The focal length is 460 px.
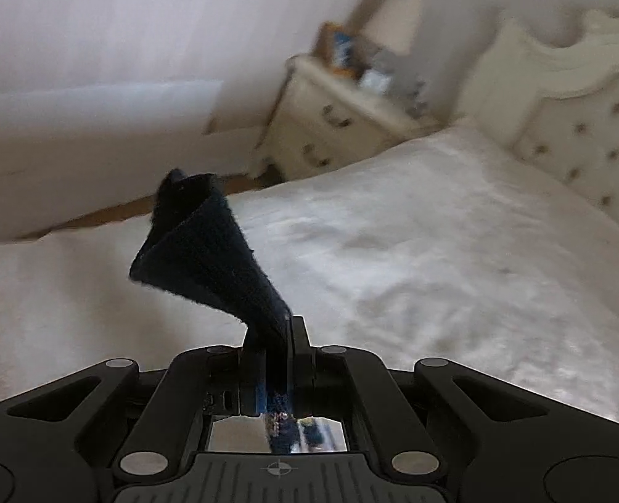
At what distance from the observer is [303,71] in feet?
5.156

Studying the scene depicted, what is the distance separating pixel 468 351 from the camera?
24.18 inches

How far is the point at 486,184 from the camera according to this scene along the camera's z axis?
1.209 m

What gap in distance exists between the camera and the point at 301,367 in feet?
0.332

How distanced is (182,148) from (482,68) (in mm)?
1127

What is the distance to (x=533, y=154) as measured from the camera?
153.5cm

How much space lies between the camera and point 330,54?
1.599 metres

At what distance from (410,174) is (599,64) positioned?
1012mm

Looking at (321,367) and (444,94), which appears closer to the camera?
(321,367)

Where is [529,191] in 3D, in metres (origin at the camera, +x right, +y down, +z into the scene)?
(0.681, -0.176, 1.300)

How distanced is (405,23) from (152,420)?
1.757 metres

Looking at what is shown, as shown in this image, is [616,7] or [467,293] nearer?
[467,293]

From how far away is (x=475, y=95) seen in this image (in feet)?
5.205

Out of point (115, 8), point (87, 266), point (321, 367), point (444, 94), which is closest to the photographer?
point (321, 367)

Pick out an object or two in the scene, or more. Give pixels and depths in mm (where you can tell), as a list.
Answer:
- navy cuff [210, 256]
- nightstand [346, 120]: 1570 mm

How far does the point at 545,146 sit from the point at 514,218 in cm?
55.8

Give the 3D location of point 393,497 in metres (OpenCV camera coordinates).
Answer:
(0.012, 0.034, 0.056)

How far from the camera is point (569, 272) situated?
3.481 feet
